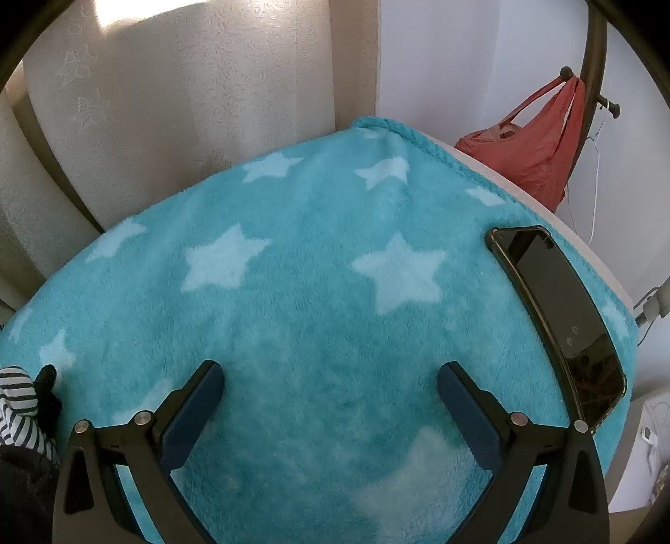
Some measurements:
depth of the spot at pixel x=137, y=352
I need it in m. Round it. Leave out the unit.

0.10

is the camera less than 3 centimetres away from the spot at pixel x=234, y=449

Nope.

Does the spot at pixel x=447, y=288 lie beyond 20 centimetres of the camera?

Nope.

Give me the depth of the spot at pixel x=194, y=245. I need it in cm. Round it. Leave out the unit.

15

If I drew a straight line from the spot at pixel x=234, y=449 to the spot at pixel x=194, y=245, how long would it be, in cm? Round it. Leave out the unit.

12

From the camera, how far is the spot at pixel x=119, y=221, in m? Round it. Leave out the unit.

0.19

